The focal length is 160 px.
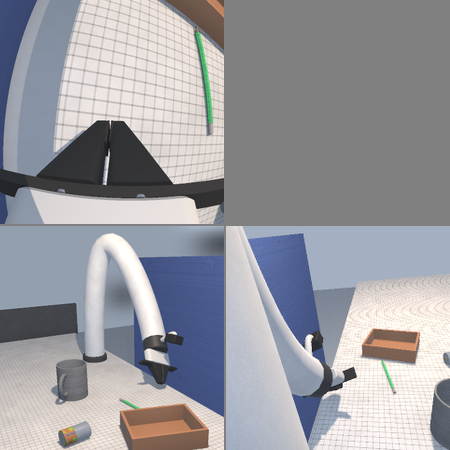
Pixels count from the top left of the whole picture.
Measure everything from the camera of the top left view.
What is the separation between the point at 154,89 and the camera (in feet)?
0.498

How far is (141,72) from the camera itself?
0.486 feet

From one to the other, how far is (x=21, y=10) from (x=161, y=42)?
958 millimetres

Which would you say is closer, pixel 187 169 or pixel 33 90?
pixel 187 169

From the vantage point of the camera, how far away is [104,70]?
0.137m

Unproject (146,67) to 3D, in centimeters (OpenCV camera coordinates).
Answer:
(3.2, -4.2, 15.0)

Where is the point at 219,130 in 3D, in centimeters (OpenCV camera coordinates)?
(14.0, 2.6, 18.2)

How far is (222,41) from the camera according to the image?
0.181 meters

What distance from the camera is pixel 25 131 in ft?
2.948

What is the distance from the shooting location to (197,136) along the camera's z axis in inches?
6.60

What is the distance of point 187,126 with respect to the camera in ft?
0.535

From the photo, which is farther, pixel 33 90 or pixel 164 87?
pixel 33 90

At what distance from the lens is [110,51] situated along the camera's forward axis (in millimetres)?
139

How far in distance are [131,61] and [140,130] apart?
0.064 metres

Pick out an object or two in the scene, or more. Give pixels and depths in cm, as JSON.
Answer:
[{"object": "pencil", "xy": [205, 82], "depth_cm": 17.0}, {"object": "tray", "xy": [206, 10], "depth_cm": 14.9}]

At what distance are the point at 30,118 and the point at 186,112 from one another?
0.944m

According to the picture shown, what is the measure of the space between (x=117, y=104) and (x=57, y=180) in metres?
0.086
